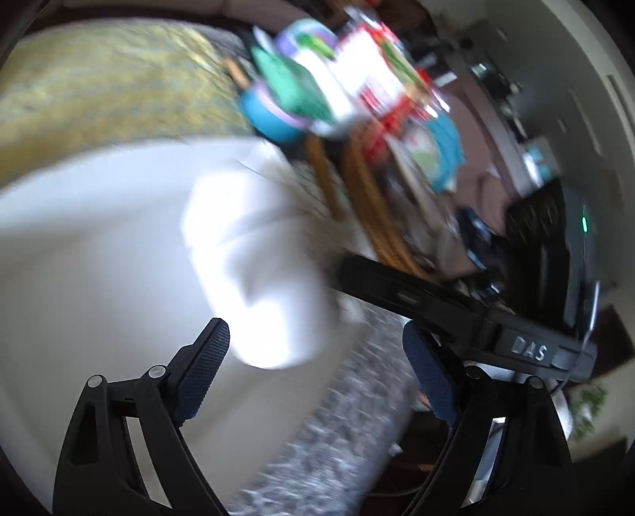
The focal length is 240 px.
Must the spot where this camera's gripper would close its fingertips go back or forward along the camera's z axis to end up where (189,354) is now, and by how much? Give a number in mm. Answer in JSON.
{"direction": "back", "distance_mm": 52}

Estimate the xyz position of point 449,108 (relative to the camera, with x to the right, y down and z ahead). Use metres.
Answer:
(0.866, -0.947, 1.196)

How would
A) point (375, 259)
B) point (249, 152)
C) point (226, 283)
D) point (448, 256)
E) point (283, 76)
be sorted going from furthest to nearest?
point (448, 256), point (375, 259), point (283, 76), point (249, 152), point (226, 283)

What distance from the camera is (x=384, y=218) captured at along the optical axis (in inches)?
13.12

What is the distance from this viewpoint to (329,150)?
1.361ft

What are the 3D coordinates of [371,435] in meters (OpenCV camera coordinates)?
(0.080, 0.256, 0.275)

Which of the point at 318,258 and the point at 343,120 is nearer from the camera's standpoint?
the point at 318,258

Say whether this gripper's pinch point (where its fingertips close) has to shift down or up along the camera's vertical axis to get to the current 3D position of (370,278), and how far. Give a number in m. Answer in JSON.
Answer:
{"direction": "up", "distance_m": 0.025}

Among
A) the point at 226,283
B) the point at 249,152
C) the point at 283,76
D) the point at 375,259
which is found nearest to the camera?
the point at 226,283

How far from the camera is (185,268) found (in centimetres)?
18.7

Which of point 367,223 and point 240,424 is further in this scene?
point 367,223

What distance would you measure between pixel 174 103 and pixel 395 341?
479mm

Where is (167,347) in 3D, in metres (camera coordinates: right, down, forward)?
(-0.115, 0.071, 0.155)

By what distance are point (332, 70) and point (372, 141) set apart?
15.7cm

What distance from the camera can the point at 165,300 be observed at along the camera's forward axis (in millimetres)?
167

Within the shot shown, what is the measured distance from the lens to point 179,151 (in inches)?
5.70

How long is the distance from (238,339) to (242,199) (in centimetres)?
9.2

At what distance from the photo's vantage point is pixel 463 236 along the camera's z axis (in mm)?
1152

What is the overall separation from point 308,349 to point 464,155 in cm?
164.1

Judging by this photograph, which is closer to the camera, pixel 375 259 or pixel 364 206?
pixel 364 206

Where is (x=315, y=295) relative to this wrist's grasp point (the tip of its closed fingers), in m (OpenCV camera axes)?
(0.000, -0.010, 0.022)

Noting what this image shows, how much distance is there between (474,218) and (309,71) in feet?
4.643

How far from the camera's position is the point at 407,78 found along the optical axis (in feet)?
1.212

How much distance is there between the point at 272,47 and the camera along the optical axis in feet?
1.207

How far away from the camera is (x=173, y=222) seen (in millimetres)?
189

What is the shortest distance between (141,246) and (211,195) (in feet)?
0.276

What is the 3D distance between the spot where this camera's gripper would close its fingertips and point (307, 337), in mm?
25
